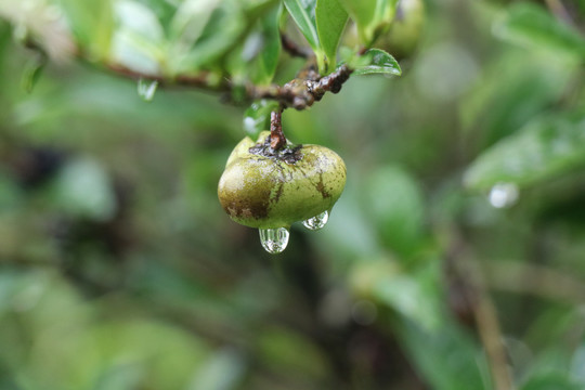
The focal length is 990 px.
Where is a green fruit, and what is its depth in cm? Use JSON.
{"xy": [280, 183], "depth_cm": 15.6}
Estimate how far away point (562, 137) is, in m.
0.207
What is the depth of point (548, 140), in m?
0.209
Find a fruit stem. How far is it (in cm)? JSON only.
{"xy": [276, 130], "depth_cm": 16.0}
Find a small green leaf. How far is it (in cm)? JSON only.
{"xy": [377, 63], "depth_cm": 15.3}
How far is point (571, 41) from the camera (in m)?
0.200
